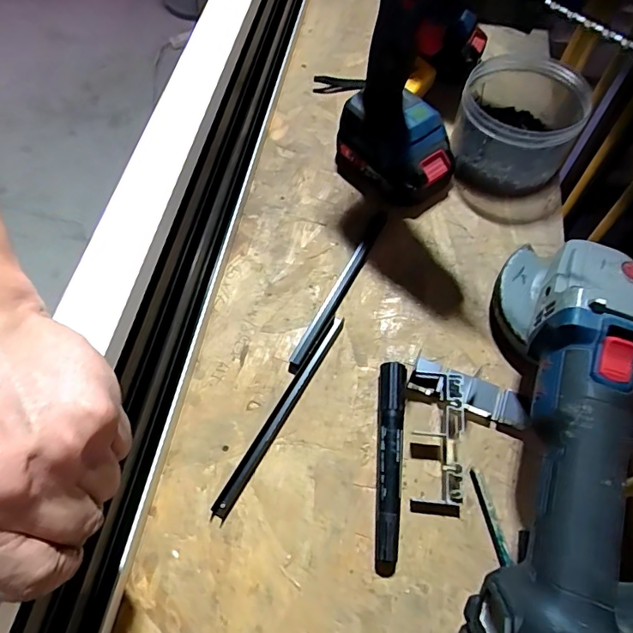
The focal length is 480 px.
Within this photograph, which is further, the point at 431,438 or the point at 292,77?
the point at 292,77

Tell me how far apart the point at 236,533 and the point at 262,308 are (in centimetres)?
18.3

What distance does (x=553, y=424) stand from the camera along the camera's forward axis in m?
0.287

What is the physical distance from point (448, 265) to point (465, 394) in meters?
0.135

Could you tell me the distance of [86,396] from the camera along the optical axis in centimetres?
21.3

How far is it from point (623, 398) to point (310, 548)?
0.221 metres

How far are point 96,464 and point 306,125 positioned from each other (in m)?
0.433

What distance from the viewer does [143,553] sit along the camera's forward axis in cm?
32.9

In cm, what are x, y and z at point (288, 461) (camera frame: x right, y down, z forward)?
(-2.1, 10.9, 35.7)

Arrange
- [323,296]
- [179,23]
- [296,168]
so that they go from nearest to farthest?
[323,296] < [296,168] < [179,23]

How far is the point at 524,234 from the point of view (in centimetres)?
45.3

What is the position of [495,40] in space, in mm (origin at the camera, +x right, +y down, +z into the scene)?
(226, -349, 606)

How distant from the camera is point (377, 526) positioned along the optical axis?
0.326 m

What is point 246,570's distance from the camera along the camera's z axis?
0.323 m

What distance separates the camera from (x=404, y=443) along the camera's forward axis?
36.2 centimetres

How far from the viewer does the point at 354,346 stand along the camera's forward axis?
1.322 ft

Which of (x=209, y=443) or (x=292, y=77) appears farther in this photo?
(x=292, y=77)

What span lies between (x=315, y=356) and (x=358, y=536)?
13.8cm

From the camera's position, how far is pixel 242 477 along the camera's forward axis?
0.353 metres

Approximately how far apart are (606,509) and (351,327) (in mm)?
222

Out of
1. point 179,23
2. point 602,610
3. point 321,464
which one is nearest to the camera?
point 602,610

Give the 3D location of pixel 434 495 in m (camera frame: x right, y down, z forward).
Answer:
(0.086, 0.130, 0.347)

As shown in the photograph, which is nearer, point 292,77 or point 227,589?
point 227,589
